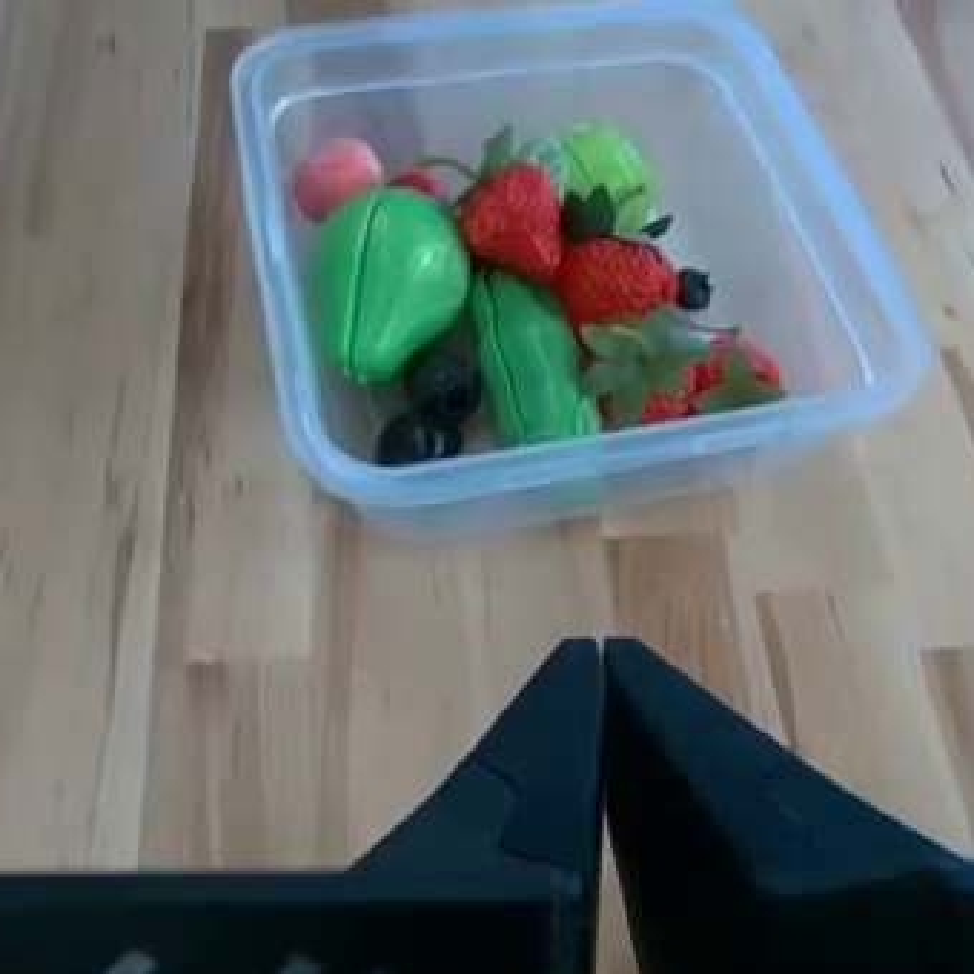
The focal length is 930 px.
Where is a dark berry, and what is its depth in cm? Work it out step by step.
Pixel: (419, 439)
Endpoints: (379, 442), (458, 429)
Span in the image = sqrt((458 - 379)^2 + (442 - 429)^2) = 80 px
Actual span ≈ 2.5 cm
Depth = focal length * actual span / span in the image = 930 * 2.5 / 80 = 29.1 cm
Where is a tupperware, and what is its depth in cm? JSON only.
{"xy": [660, 70], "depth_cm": 32.2}
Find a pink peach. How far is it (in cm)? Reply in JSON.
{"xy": [342, 170], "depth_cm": 29.8}
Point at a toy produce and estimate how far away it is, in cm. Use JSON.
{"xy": [508, 299], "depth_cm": 29.5}
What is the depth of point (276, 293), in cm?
24.3
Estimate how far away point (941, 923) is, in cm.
3.7
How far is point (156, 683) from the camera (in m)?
0.259
